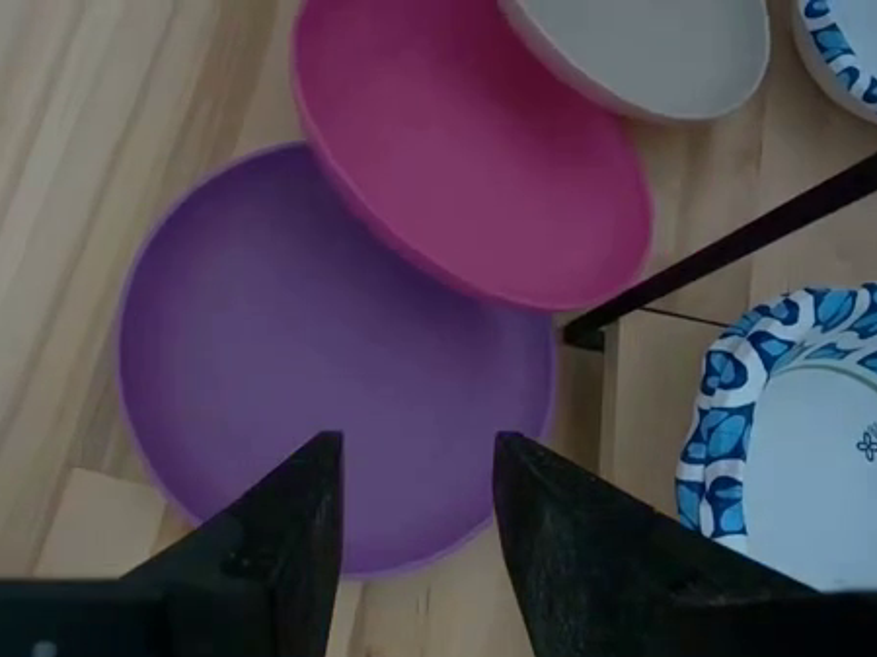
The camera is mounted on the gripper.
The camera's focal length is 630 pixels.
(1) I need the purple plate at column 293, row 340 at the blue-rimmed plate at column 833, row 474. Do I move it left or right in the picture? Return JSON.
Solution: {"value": "right"}
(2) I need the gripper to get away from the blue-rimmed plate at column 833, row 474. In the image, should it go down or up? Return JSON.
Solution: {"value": "up"}
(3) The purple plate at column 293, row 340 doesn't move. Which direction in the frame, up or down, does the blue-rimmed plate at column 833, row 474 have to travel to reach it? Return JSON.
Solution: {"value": "up"}
